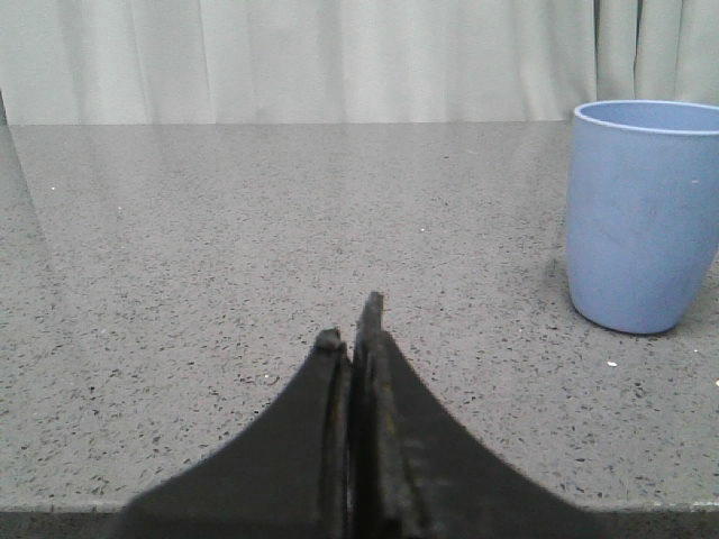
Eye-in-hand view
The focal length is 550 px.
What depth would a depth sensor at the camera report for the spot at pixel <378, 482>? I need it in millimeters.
74 millimetres.
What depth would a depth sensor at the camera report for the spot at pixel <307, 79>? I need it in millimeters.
743 millimetres.
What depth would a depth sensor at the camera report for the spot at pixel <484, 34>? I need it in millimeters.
721 millimetres.
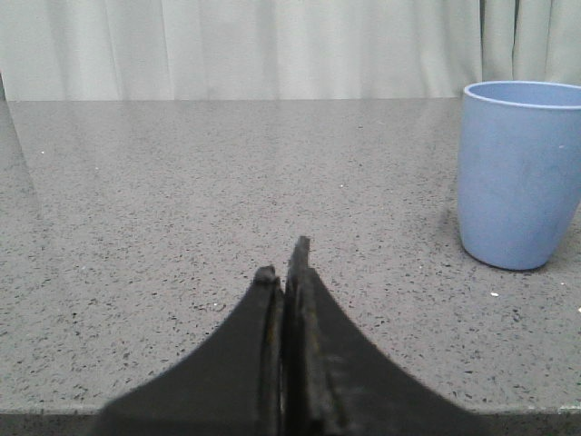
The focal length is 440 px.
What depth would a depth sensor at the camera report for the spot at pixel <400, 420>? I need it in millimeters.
58 millimetres.
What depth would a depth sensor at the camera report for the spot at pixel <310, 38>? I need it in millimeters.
732 millimetres.
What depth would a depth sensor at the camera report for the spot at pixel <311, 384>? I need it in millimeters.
69 millimetres.
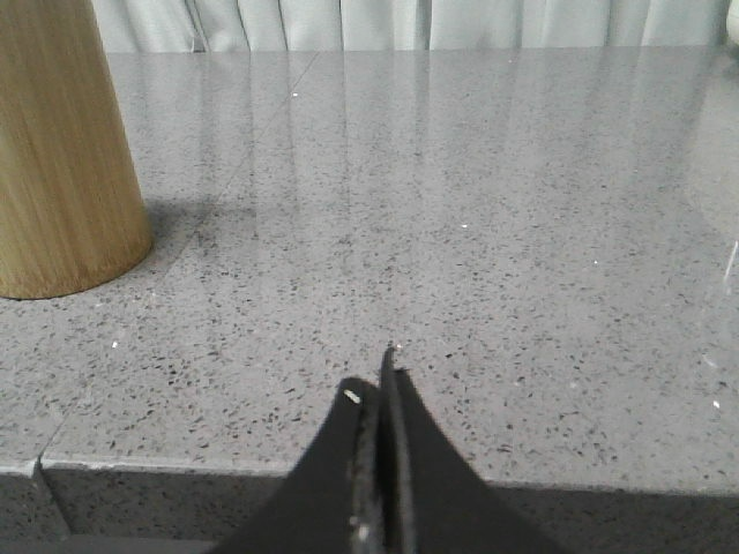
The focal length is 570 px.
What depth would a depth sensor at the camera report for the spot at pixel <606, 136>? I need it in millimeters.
430 millimetres.
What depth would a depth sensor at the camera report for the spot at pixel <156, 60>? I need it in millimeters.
699 millimetres.
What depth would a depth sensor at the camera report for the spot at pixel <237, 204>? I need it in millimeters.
345 millimetres.
